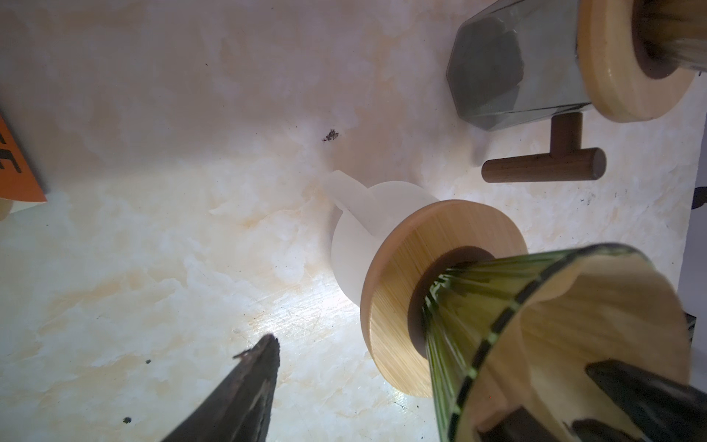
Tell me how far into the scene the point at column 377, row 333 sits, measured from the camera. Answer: About 0.106 m from the camera.
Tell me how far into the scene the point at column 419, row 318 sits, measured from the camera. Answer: About 0.106 m from the camera.
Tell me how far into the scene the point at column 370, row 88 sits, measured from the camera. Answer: About 0.192 m from the camera.
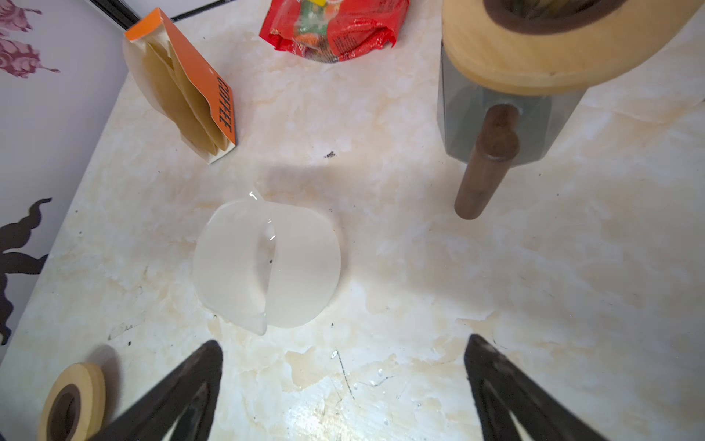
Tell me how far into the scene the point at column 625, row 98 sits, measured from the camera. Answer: About 0.181 m from the camera.
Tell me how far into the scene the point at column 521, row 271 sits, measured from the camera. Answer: About 0.176 m from the camera.
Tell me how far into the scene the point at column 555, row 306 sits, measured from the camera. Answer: About 0.164 m from the camera.
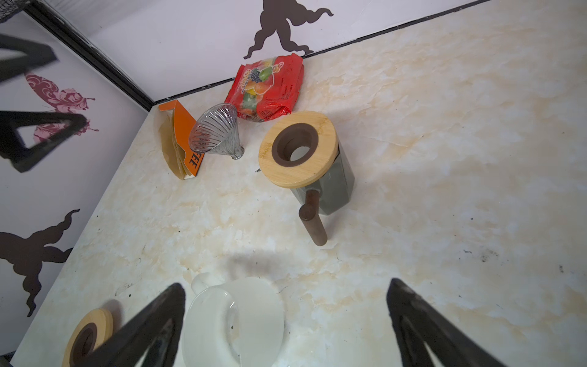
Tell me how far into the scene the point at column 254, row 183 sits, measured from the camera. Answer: About 0.390 m from the camera.
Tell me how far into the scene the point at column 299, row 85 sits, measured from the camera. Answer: About 0.437 m from the camera.
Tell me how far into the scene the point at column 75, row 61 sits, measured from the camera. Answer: About 0.617 m from the camera.
